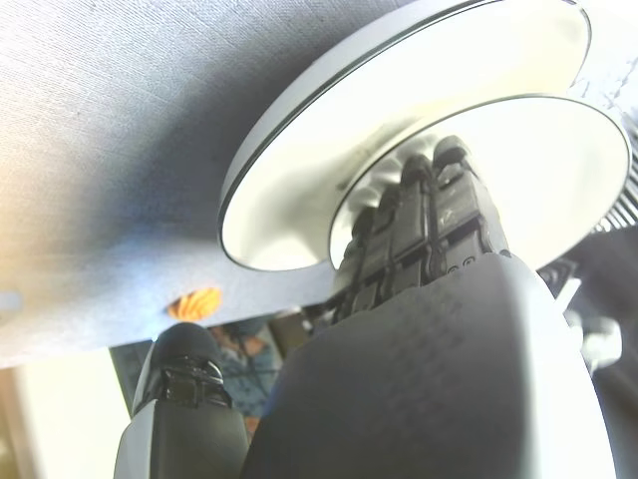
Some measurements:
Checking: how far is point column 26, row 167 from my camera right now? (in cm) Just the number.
9.5
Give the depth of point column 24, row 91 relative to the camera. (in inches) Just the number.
3.0
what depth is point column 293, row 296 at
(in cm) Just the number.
44.0
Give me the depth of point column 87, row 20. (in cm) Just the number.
7.1
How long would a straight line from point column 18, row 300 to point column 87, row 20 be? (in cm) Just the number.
14.5
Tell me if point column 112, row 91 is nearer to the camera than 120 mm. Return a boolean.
True
